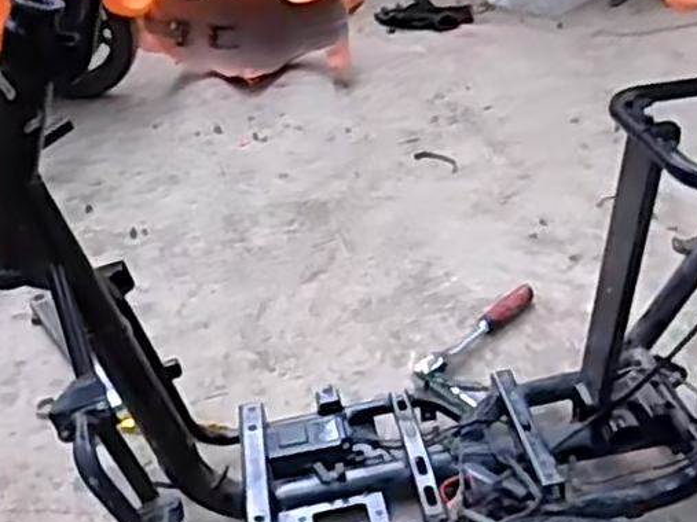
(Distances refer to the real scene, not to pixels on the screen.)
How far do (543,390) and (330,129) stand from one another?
853 millimetres

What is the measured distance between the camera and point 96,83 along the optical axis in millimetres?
1889

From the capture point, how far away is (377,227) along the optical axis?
4.692 ft

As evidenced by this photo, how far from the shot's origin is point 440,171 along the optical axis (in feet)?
5.135

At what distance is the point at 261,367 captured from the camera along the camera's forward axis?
3.830ft

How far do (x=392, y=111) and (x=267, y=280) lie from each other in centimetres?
58.1

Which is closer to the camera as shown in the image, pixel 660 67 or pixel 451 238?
pixel 451 238

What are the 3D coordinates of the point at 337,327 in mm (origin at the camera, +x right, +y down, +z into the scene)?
(-16, 95, 1228)

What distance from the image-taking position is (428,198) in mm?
1495

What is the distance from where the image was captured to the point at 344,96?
1.849 m

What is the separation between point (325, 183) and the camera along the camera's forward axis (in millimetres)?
1554

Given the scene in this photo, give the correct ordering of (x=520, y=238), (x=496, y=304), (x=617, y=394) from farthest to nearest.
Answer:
(x=520, y=238)
(x=496, y=304)
(x=617, y=394)

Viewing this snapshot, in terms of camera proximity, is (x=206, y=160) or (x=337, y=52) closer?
(x=206, y=160)

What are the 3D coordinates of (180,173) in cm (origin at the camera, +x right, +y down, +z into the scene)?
(-30.5, -15.6, 160.3)

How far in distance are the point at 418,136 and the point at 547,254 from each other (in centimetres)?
44.3

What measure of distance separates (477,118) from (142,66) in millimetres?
762

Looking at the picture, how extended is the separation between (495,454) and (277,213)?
678mm

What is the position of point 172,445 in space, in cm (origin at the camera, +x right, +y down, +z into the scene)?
(-18.0, 18.9, 87.6)

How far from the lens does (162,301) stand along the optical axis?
129.2 cm

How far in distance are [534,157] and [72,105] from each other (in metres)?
0.974

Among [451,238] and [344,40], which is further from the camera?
[344,40]

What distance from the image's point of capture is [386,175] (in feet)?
5.133

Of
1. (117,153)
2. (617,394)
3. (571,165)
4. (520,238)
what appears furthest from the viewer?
(117,153)
